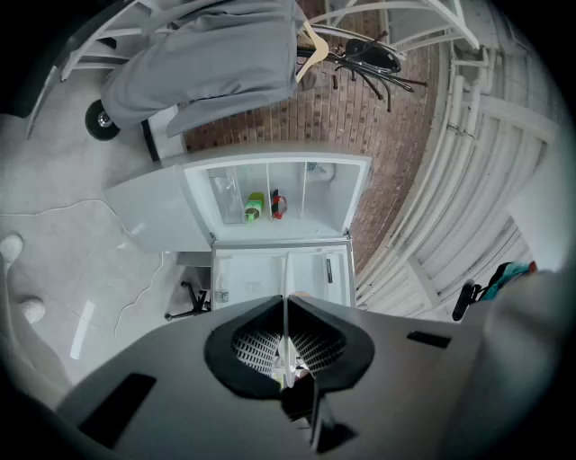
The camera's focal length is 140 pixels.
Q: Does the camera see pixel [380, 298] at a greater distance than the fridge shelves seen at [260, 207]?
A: Yep
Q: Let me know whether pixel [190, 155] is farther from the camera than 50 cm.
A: Yep
